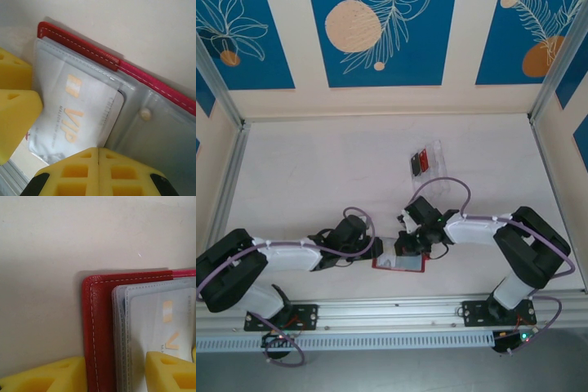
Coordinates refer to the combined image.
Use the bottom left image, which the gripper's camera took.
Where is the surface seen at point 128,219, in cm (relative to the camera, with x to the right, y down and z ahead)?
(1.5, -3.5, 9.5)

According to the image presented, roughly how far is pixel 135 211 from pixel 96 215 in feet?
0.07

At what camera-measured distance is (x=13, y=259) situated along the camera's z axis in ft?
0.24

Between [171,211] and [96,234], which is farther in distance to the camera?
[171,211]

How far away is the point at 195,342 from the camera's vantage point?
12.2 cm

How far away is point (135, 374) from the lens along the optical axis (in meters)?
0.10

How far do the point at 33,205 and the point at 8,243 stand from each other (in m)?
0.02

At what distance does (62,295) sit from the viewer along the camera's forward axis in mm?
82

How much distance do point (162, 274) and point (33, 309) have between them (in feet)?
0.22

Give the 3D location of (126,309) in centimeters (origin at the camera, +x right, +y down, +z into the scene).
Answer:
(1.2, 0.7, 8.9)

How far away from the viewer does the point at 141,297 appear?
0.09 meters

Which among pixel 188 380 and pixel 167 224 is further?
pixel 167 224

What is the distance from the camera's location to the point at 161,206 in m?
0.10

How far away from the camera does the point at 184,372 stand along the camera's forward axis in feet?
0.23

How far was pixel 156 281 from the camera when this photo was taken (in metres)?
0.10

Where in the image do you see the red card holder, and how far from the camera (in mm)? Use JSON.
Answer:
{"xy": [100, 333], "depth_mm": 89}

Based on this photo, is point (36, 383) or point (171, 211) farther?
point (171, 211)

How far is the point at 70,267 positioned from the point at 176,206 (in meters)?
0.07
